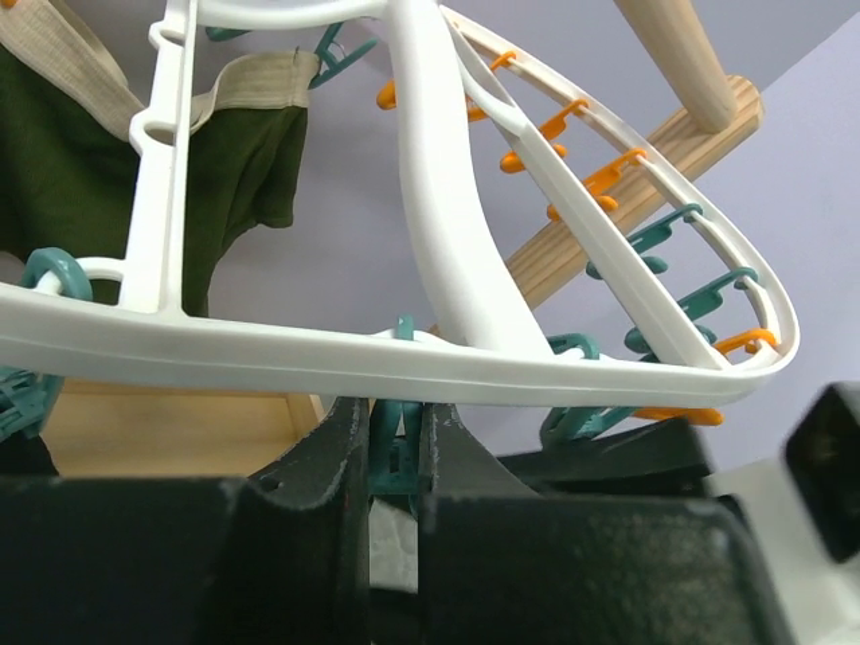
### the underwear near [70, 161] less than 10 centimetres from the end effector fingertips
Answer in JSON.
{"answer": false}

